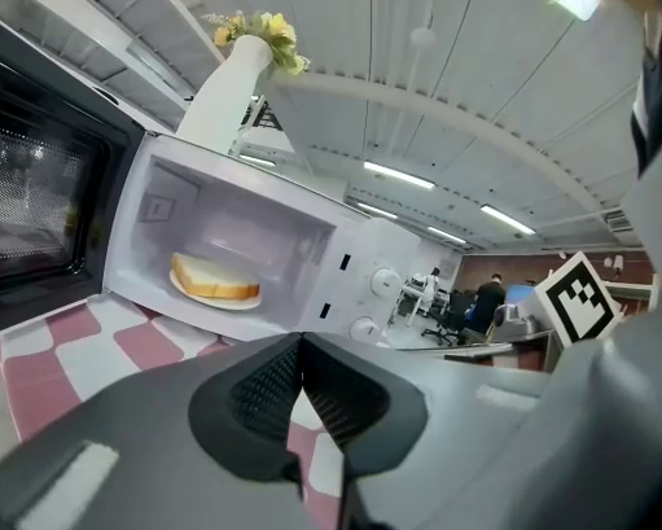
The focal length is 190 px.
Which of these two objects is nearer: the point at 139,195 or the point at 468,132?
the point at 139,195

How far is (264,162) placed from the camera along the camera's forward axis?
406.4cm

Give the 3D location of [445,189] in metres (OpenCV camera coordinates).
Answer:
(2.211, -1.358, 3.329)

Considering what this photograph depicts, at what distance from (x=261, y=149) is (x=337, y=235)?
15.086ft

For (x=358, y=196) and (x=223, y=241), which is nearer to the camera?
(x=223, y=241)

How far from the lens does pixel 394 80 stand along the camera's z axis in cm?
152.8

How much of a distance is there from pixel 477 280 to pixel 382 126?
4.175 meters

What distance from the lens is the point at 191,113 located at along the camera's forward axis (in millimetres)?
189

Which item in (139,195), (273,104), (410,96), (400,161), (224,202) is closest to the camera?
(139,195)

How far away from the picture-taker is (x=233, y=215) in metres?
0.451

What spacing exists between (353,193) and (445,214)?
2.208 metres

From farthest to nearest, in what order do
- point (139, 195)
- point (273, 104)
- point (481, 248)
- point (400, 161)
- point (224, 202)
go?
point (481, 248) → point (400, 161) → point (273, 104) → point (224, 202) → point (139, 195)

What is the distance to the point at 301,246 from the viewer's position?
426 mm

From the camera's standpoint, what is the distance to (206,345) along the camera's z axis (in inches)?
9.20

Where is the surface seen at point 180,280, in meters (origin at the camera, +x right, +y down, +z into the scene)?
(-0.199, 0.027, 0.217)

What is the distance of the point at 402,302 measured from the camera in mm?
4277

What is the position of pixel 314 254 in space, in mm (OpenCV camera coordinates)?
(-28, -17, 321)

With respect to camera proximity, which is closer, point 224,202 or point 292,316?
point 292,316

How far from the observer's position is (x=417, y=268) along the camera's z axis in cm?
450.7

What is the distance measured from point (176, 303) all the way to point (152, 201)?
19.9 centimetres

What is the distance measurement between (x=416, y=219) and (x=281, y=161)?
344.4cm

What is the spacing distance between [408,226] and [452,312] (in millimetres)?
2111

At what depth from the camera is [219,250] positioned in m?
0.462
